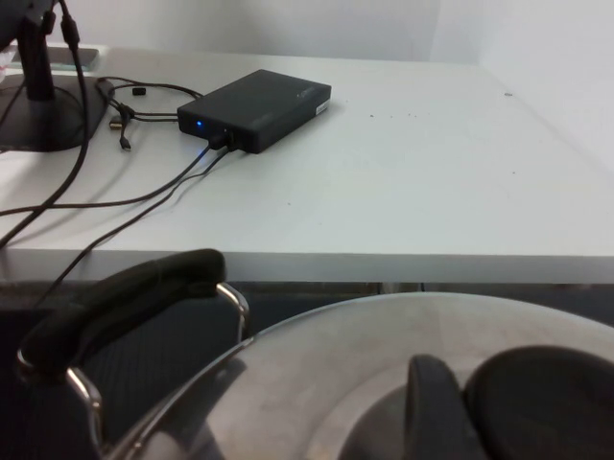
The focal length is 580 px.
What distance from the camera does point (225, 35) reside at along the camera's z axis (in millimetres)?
1045

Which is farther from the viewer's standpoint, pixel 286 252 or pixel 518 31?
pixel 518 31

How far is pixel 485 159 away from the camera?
667 mm

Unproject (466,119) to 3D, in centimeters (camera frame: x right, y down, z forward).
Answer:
(21.1, -16.2, 76.6)

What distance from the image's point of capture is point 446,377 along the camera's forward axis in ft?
0.342

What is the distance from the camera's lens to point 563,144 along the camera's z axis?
716 millimetres

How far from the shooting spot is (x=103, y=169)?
1.938ft

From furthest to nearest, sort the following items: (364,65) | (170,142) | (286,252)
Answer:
(364,65), (170,142), (286,252)

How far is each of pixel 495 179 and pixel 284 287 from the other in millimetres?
276

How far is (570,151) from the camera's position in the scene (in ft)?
2.290

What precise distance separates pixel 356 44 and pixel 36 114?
61.4 centimetres

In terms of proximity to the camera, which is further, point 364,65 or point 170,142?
point 364,65

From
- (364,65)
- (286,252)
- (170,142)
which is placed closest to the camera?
(286,252)

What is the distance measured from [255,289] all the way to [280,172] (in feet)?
0.523

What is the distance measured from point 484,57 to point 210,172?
558 millimetres

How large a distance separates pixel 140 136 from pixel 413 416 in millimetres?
617

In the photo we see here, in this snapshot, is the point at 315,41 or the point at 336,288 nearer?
the point at 336,288

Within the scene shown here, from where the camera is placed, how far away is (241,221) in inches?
20.73

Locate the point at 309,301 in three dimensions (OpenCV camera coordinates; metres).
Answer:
(0.003, 0.047, 0.458)

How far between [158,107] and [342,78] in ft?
0.948

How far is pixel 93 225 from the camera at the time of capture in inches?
19.81

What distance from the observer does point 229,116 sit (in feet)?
2.123

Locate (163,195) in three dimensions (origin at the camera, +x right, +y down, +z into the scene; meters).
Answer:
(-0.134, -0.044, 0.553)
